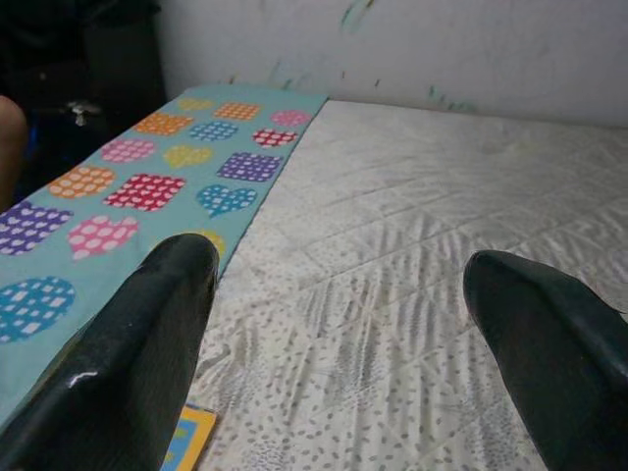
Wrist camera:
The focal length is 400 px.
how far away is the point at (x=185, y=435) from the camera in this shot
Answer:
0.437 m
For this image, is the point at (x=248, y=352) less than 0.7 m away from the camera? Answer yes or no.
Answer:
Yes
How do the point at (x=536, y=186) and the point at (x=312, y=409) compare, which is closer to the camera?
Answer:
The point at (x=312, y=409)
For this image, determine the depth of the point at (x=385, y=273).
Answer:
0.673 m
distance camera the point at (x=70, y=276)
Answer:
0.640 m
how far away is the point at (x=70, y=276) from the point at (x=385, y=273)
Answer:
0.512 m
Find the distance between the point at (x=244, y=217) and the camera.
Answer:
0.795 m
